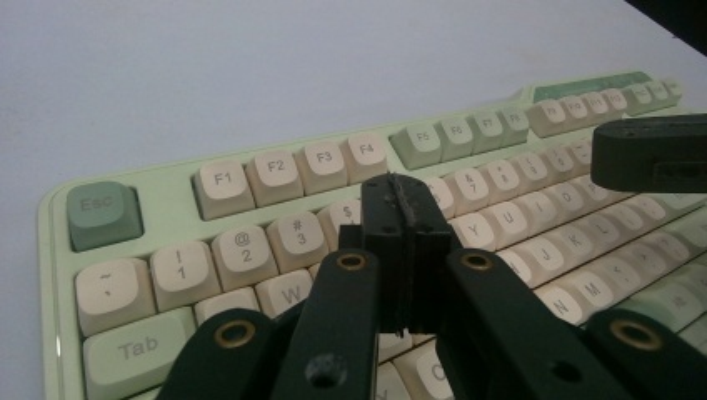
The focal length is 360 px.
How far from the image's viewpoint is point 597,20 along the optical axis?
0.39 m

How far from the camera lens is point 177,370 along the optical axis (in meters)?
0.05

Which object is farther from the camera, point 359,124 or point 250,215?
point 359,124

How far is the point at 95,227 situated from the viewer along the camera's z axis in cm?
10.7

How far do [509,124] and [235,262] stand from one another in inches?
5.61

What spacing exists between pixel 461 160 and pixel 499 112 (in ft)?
0.12

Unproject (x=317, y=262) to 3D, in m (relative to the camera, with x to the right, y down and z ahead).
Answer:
(-0.012, 0.021, 0.123)

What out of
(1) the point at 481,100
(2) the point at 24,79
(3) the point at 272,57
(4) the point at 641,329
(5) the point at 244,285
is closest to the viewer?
(4) the point at 641,329

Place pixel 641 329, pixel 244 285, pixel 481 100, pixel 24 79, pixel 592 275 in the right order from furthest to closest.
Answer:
pixel 481 100, pixel 24 79, pixel 592 275, pixel 244 285, pixel 641 329

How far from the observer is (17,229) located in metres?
0.14

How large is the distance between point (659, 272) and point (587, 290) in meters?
0.04

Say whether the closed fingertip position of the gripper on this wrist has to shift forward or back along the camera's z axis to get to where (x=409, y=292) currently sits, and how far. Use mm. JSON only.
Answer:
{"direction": "back", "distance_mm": 35}

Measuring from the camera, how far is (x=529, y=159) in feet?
0.55

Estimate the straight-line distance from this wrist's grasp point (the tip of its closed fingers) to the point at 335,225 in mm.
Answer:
23

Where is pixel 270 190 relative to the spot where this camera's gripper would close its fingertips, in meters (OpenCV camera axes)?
(-0.039, -0.005, 0.018)

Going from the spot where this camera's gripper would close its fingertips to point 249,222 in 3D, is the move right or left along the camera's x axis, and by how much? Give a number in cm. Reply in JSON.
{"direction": "left", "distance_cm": 4.6}

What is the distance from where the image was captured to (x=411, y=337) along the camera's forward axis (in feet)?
0.37

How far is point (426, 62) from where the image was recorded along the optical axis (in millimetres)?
269

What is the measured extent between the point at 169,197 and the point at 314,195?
0.05 m

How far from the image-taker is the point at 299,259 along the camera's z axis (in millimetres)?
119

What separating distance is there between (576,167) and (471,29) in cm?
19.2

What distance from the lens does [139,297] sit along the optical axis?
10.0 cm

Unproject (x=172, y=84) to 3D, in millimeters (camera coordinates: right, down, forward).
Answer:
(-101, -65, 201)

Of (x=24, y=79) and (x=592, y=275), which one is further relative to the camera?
(x=24, y=79)

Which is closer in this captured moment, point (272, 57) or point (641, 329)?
point (641, 329)

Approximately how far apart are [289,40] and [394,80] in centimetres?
7.7

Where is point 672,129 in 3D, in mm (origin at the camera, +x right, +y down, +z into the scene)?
(112, -25, 126)
